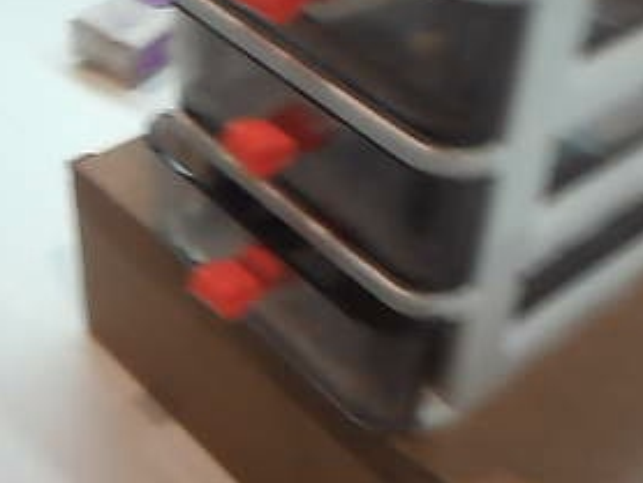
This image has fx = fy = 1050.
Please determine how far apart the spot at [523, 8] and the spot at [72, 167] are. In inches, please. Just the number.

9.5

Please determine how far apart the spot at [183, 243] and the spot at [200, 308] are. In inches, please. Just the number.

1.0

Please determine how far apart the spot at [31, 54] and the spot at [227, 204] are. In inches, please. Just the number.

13.7

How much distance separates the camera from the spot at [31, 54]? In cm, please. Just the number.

63.1

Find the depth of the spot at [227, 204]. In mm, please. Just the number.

331

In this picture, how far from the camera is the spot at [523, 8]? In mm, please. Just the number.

215

